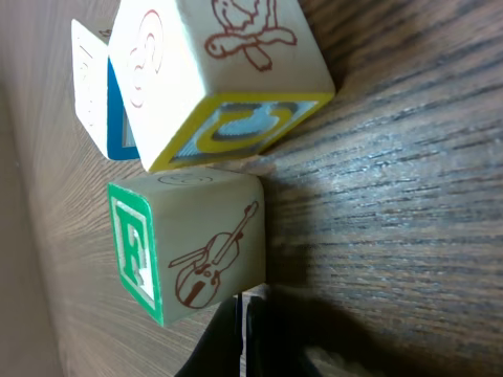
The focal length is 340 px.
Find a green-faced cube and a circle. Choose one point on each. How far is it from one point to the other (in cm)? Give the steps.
Green-faced cube: at (186, 213), depth ≈ 7.4 cm
Circle: at (186, 178), depth ≈ 8.3 cm
Offset across the image ≈ 0.8 cm
Depth offset = 8.3 - 7.4 = 0.9 cm
Distance = sqrt(offset across the image^2 + depth offset^2) = sqrt(0.8^2 + 0.9^2) = 1.2 cm
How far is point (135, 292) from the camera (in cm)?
8.7
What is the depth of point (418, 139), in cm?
5.3
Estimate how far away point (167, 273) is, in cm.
7.2
